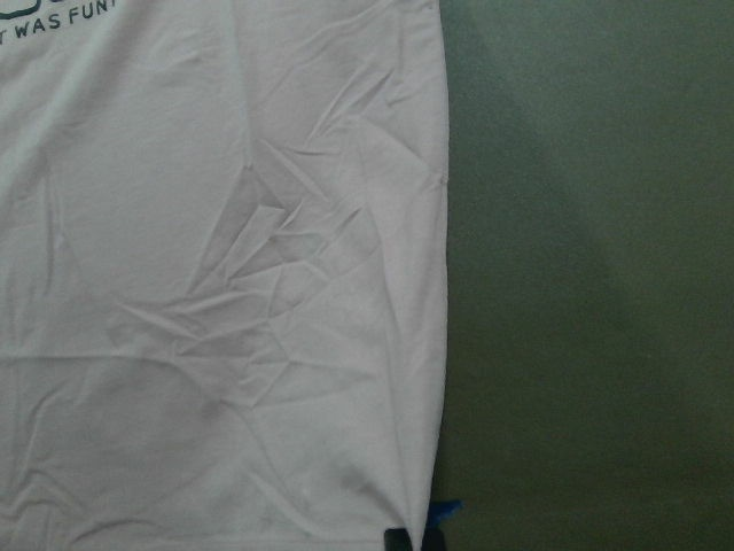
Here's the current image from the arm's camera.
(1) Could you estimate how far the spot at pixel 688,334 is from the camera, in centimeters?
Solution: It's about 22.8 cm away.
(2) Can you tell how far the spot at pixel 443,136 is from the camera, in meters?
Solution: Approximately 0.263 m.
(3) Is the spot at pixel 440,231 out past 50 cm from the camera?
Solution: no
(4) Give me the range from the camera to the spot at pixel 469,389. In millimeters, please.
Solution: About 243 mm.
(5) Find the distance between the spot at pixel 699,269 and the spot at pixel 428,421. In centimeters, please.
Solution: Just about 13.6 cm.
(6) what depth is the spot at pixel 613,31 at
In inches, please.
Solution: Roughly 10.0 in.
